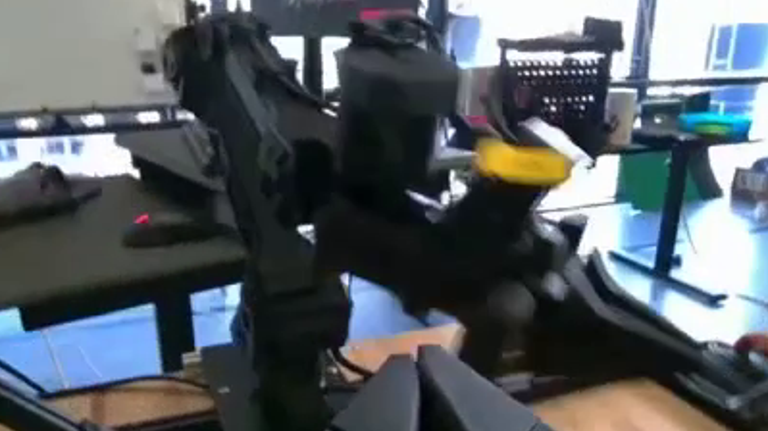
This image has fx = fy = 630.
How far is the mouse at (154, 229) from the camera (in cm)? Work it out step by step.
Actual span ~ 11.4 cm
Opposite edges: (124, 233), (208, 223)
Span in the image = sqrt((208 - 124)**2 + (233 - 223)**2) = 85 px
Depth = focal length * actual span / span in the image = 630 * 11.4 / 85 = 84.5 cm
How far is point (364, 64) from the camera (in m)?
0.301
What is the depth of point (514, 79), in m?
2.180
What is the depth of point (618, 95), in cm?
241.1
